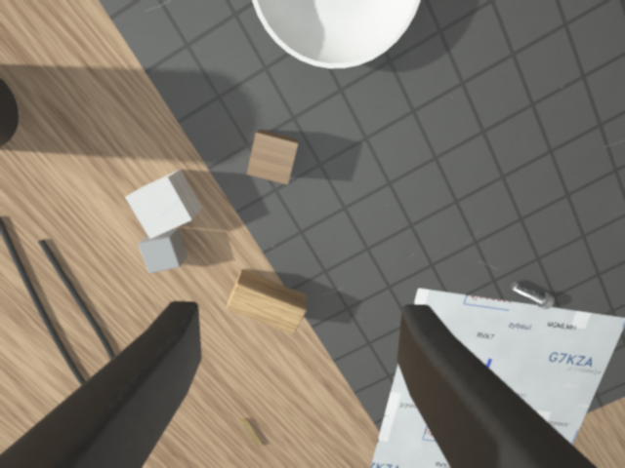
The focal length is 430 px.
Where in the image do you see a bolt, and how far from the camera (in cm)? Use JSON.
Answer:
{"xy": [540, 298], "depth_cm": 39.8}

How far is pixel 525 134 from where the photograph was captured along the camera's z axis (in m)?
0.362

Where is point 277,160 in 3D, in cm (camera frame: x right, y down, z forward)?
(-2.7, -5.7, 33.1)

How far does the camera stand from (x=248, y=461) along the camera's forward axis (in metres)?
0.462

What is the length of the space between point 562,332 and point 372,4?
0.350m

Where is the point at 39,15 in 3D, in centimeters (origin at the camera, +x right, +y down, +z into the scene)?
(-20.6, -16.5, 32.6)

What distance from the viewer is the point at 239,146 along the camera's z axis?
35.9 cm

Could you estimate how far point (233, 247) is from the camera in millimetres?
387

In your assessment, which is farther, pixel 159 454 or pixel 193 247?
pixel 159 454

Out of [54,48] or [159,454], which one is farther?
[159,454]

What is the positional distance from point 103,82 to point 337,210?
21.5cm

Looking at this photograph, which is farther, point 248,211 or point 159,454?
point 159,454

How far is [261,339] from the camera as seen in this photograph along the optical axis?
1.368ft

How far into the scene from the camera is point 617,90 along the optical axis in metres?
0.353

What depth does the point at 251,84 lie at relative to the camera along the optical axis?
344 millimetres

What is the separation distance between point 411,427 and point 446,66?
35.4 centimetres

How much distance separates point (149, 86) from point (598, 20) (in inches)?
13.99

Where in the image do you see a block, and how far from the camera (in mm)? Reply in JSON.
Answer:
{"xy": [268, 301], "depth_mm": 368}

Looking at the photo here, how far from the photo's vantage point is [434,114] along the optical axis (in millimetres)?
355

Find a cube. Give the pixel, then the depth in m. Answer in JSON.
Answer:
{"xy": [272, 156], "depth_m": 0.330}
